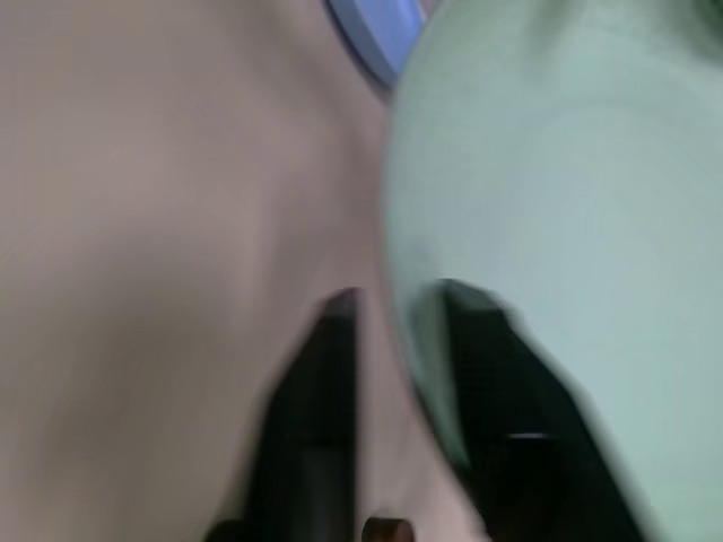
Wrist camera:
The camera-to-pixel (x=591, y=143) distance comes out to 6 inches.
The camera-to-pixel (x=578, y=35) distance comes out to 5 inches.
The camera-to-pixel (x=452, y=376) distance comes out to 3 inches.
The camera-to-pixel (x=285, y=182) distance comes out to 9 inches.
